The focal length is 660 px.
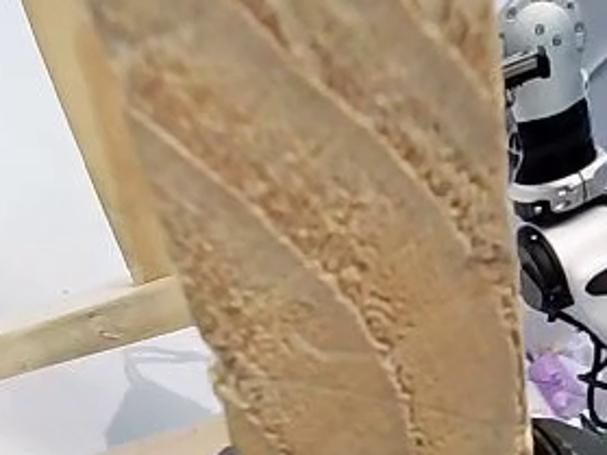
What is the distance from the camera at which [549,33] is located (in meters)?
0.392

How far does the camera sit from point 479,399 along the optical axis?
0.060 meters

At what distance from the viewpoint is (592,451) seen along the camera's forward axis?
0.068m

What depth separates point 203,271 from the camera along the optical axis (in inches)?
2.49

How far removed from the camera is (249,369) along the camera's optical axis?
2.48 inches

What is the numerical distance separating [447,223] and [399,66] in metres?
0.013

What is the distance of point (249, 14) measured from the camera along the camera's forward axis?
2.38 inches

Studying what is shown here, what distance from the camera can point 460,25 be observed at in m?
0.059

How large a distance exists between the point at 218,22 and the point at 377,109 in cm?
1.4

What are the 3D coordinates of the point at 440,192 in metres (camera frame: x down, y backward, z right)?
(-0.003, -0.060, 0.012)

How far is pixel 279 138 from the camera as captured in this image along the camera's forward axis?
0.061m

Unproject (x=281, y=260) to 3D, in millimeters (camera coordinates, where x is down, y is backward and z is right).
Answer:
(3, -62, -2)

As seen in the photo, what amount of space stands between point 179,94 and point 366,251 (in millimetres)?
20

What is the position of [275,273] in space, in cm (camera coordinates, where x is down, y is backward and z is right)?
(0.4, -6.2, -0.3)

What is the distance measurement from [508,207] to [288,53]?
0.022 metres

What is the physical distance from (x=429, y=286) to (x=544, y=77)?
14.86 inches

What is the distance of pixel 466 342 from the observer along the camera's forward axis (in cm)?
6.0
